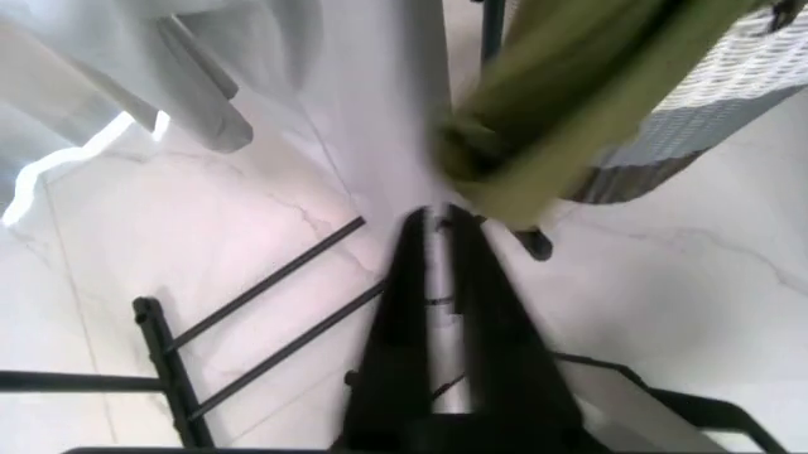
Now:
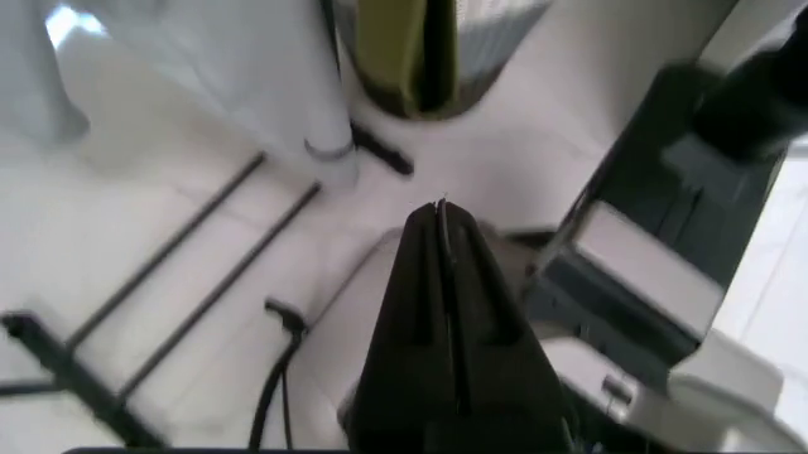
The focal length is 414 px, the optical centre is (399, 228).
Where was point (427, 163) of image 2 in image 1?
[568, 249]
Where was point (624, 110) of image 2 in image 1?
out of view
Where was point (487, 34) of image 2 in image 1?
[692, 121]
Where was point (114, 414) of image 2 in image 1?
[189, 424]
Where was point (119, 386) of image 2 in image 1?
[202, 399]
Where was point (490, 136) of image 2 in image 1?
[660, 234]
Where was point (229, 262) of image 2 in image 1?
[330, 305]
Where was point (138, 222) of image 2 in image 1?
[262, 241]
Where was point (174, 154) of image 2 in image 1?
[310, 181]
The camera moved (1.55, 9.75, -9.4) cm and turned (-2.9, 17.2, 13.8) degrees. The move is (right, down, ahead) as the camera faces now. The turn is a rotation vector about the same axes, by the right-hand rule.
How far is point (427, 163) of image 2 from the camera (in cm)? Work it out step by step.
Match in image 1: (568, 249)
Lens distortion: small
Corrected for the turn = (568, 249) rotated by (2.9, -17.2, -13.8) degrees = (434, 204)
Disparity in y = 204 - 163 = 41 px
Pixels from centre = 204 - 228 = -24 px
Depth = (focal length · move down - pixels from centre · move ahead) / disparity = (414 · 9.75 - (-24) · (-9.4)) / 41 = (4036.5 - 225.6) / 41 = 3810.9 / 41 = 92.9 cm
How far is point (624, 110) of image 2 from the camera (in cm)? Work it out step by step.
Match in image 1: out of view, so can't triangulate
Depth ≈ 104.4 cm
